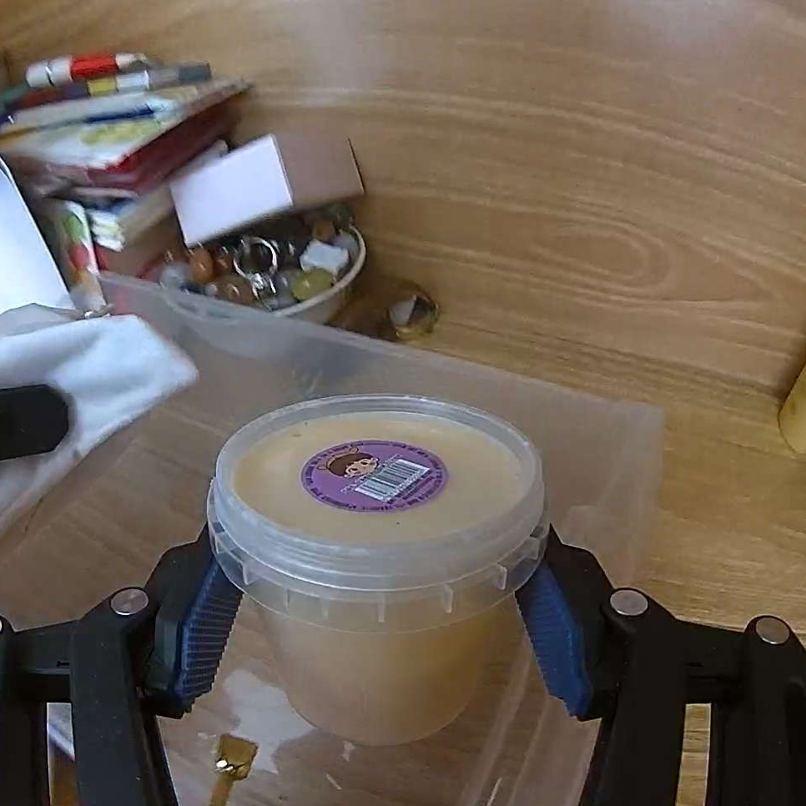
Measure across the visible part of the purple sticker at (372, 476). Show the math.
Actual size ~ 2.7 cm
Opposite edges: (301, 476), (447, 476)
Apparent size = 447 - 301 = 146 px
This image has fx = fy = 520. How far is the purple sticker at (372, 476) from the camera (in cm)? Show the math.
Depth = focal length * actual size / apparent size = 520 * 2.7 / 146 = 9.6 cm
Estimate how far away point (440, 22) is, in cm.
20.1
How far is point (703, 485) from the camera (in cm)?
21.2
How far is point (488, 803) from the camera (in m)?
0.126
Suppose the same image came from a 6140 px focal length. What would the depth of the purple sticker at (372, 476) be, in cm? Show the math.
Depth = focal length * actual size / apparent size = 6140 * 2.7 / 146 = 113.5 cm
